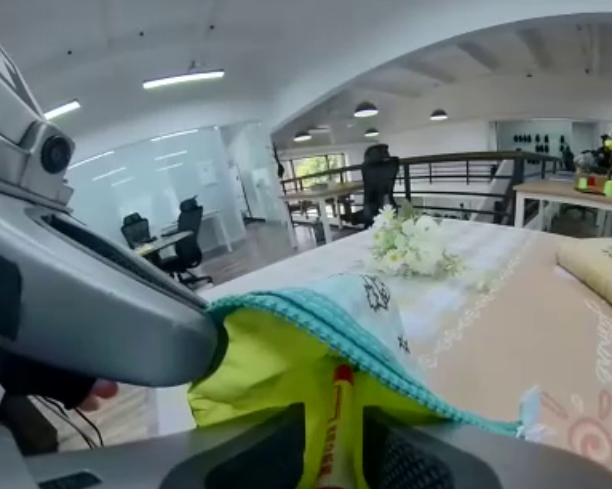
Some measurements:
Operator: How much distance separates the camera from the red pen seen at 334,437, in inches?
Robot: 3.3 inches
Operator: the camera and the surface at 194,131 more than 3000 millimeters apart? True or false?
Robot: true
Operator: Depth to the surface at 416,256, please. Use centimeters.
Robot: 35.4 centimeters
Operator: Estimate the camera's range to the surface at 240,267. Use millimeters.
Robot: 3573 millimeters
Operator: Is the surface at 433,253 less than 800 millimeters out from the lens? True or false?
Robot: true
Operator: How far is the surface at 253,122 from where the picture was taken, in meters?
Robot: 5.520 meters
